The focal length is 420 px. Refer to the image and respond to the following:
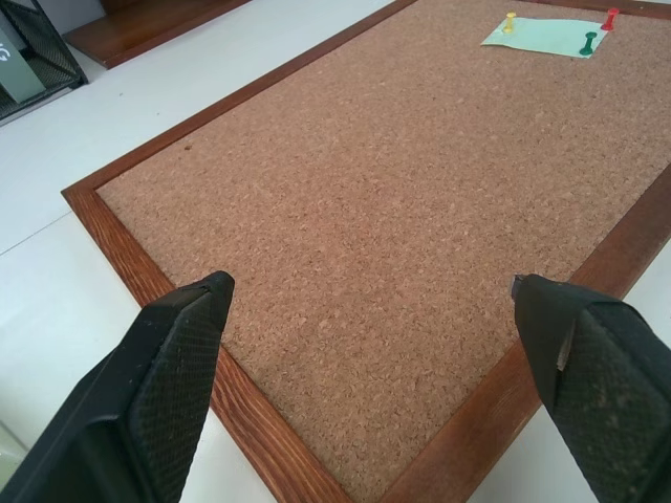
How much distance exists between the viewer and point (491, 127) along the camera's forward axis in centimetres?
23.8

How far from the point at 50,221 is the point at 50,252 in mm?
34

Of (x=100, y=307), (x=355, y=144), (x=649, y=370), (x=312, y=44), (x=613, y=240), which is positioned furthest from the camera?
(x=312, y=44)

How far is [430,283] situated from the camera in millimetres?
176

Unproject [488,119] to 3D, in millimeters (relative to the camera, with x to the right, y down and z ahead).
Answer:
(90, -79, 243)

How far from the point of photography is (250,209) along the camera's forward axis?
9.04 inches

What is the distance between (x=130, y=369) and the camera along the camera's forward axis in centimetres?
6.3

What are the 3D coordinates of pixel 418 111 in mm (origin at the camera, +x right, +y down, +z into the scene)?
(52, -90, 262)

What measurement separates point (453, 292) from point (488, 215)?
48 millimetres

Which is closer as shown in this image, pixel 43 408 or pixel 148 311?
pixel 148 311

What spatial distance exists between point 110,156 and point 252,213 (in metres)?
0.169

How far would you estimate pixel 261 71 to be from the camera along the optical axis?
368 mm

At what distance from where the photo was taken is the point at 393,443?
13.8 cm

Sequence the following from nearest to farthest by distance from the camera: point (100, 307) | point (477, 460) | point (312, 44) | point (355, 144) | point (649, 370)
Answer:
1. point (649, 370)
2. point (477, 460)
3. point (100, 307)
4. point (355, 144)
5. point (312, 44)

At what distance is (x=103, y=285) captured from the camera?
0.740ft

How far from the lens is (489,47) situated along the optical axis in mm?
300

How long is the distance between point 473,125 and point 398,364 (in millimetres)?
157

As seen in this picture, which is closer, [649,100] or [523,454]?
[523,454]

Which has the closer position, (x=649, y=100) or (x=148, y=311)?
(x=148, y=311)

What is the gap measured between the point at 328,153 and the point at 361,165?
0.025 m

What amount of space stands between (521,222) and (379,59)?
19.8 cm

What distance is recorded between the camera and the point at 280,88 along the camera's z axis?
1.044ft

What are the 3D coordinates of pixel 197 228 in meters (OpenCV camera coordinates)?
(-0.076, -0.013, 0.227)
